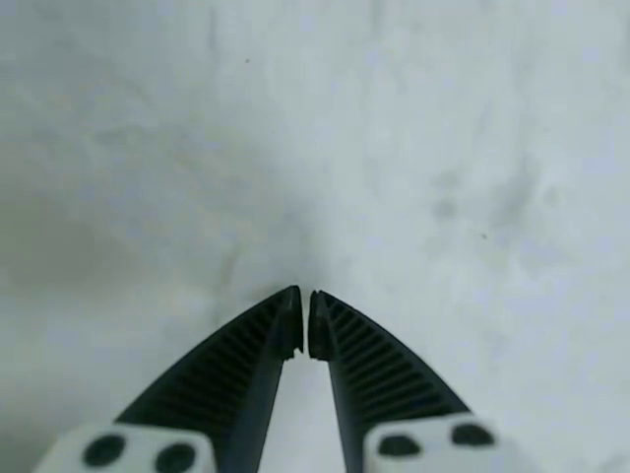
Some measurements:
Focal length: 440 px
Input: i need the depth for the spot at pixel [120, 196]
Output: That's 115 millimetres.
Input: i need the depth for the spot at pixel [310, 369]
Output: That's 133 millimetres.
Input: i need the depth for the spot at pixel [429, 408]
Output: That's 83 millimetres.
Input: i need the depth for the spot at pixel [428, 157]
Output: That's 113 millimetres.
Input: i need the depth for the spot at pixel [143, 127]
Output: That's 110 millimetres.
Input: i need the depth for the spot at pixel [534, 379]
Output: That's 135 millimetres.
